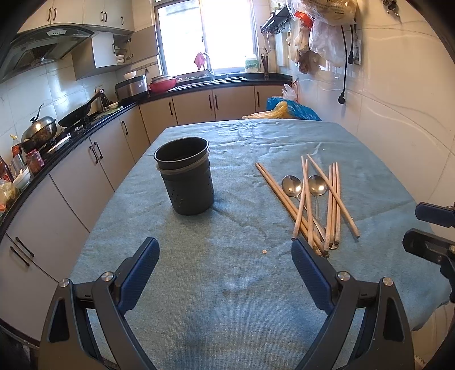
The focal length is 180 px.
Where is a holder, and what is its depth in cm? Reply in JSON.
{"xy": [186, 176], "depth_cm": 22.8}
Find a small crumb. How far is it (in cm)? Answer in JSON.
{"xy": [264, 251], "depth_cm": 21.5}
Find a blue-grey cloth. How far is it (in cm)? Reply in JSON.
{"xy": [227, 299], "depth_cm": 16.8}
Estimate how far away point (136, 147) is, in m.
1.414
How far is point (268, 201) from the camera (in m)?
0.285
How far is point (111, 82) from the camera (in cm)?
150.4
